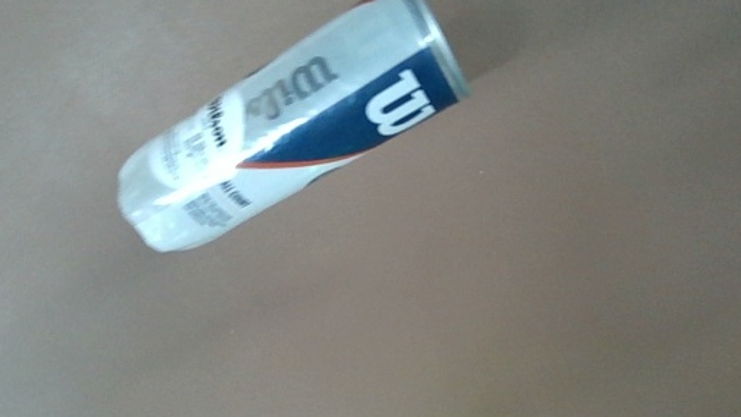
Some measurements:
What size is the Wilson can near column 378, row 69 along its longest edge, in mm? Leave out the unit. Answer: 210
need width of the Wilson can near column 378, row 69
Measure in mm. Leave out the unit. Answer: 67
